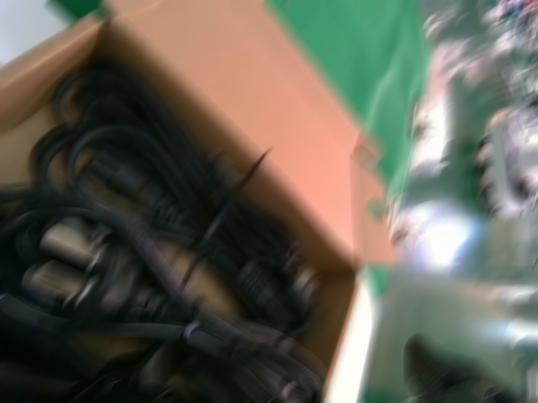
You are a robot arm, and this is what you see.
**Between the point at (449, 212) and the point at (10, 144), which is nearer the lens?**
The point at (10, 144).

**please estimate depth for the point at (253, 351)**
197 mm.

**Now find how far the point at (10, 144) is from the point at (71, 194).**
70 mm.

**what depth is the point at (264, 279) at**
247 mm.

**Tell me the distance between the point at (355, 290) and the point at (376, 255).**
51 mm.

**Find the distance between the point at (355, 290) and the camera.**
256 mm.

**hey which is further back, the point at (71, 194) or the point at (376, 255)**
The point at (376, 255).

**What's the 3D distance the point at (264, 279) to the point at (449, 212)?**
2697 mm.

